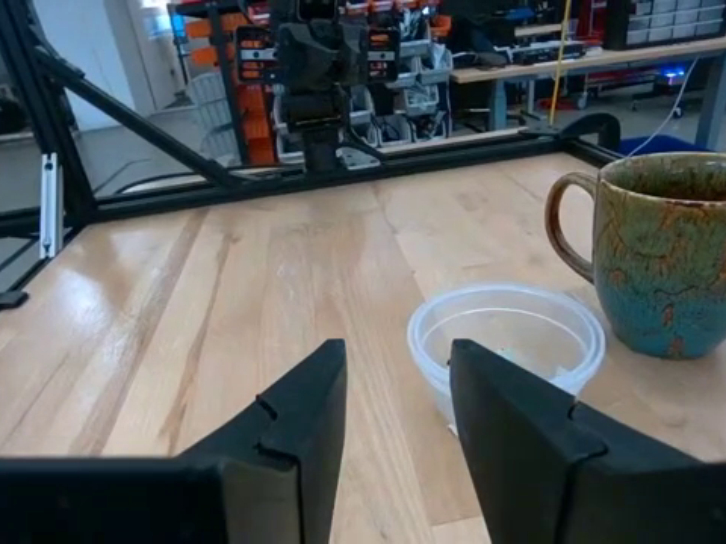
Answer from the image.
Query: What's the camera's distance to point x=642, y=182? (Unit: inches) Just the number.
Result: 12.9
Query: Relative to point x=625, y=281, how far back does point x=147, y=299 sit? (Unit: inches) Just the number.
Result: 7.1
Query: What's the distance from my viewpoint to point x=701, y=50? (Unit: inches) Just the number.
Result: 103.8
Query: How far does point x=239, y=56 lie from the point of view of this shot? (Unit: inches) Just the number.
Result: 19.8
